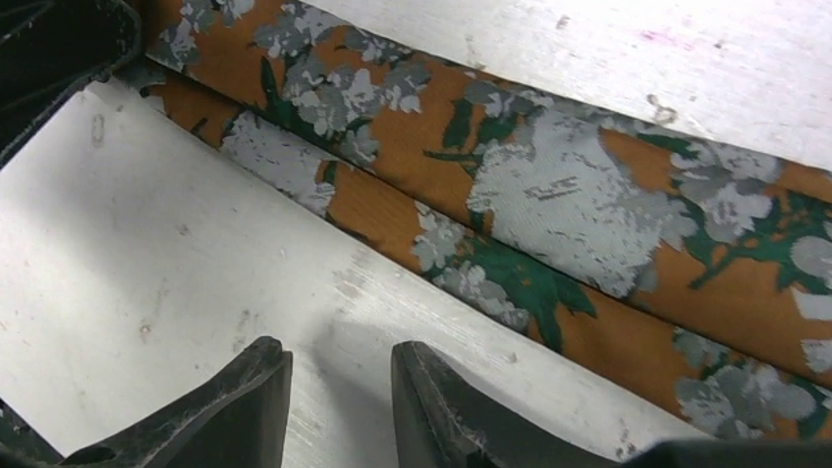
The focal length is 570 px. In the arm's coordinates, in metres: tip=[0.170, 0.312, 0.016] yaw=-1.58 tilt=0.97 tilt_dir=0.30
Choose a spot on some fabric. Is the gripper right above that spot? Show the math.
Fabric: pixel (698, 264)
Spot straight below the gripper: (355, 346)
Error right in the picture ~ 0.082 m
Error up in the picture ~ 0.021 m
Picture right, in the arm's axes = (cos(yaw), sin(yaw)) = (cos(-1.58), sin(-1.58)) = (-0.009, -1.000)
Picture up, in the arm's axes = (-sin(yaw), cos(yaw)) = (1.000, -0.009)
Move = error right * picture right + error up * picture up = 0.082 * (-0.009, -1.000) + 0.021 * (1.000, -0.009) = (0.020, -0.082) m
New position = tip + move = (0.170, 0.312) + (0.020, -0.082) = (0.190, 0.230) m
Distance to move = sqrt(0.020**2 + (-0.082)**2) = 0.084 m
Lined up (within 0.02 m)? 0.084 >= 0.02, so no
